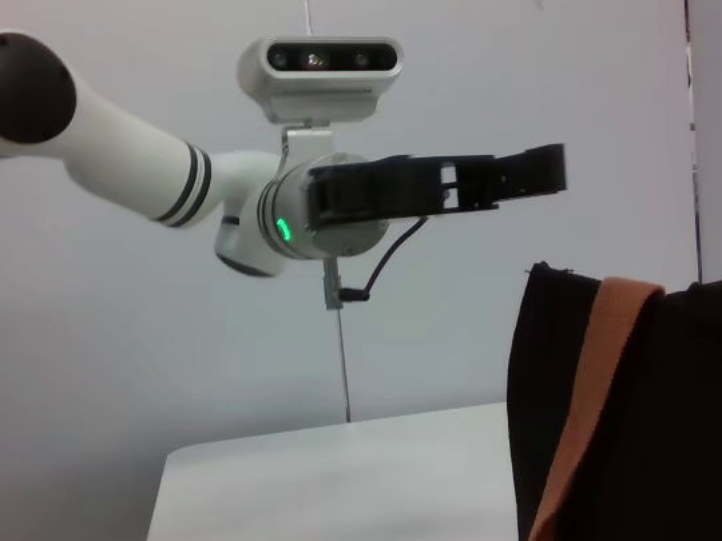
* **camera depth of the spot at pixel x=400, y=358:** 85.5 cm.
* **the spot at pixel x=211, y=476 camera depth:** 70.2 cm.
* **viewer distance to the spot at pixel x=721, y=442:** 26.7 cm.
